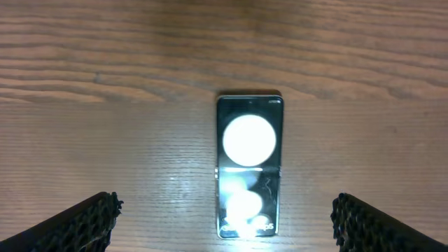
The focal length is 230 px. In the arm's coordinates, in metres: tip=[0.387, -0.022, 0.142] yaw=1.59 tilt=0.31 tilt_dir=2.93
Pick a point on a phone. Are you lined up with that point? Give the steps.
Phone: at (250, 164)
Spot straight below the gripper: (214, 135)
Gap right in the picture ≈ 0.037 m
Gap up in the picture ≈ -0.031 m
Picture right, in the arm's axes = (cos(yaw), sin(yaw)) = (cos(1.59), sin(1.59)) = (-0.019, 1.000)
Picture up, in the arm's axes = (-sin(yaw), cos(yaw)) = (-1.000, -0.019)
Move = gap right × picture right + gap up × picture up = 0.037 × (-0.019, 1.000) + (-0.031) × (-1.000, -0.019) = (0.030, 0.038) m
Goal = tip + move = (0.387, -0.022) + (0.030, 0.038) = (0.417, 0.016) m
Distance to move = √(0.030² + 0.038²) = 0.048 m
Lined up (within 0.02 m)? 0.048 ≥ 0.02, so no
